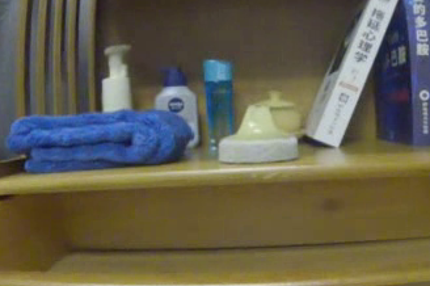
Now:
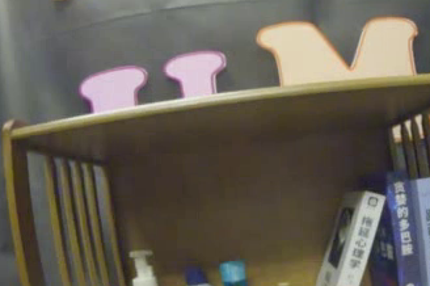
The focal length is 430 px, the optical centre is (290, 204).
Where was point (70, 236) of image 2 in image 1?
[39, 13]
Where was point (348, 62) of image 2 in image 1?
out of view
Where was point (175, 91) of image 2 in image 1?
out of view
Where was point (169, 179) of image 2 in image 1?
out of view
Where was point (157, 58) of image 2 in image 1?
out of view
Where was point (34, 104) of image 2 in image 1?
out of view
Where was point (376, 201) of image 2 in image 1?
out of view
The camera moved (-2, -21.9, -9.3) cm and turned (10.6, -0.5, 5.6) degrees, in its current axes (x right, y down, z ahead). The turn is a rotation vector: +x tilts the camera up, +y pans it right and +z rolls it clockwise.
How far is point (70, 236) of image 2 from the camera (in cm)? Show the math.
Match in image 1: (39, 13)
Lens distortion: too large to triangulate
Depth ~ 56.8 cm
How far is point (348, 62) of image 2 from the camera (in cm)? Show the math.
Match in image 1: out of view, so can't triangulate
Depth ~ 88.9 cm
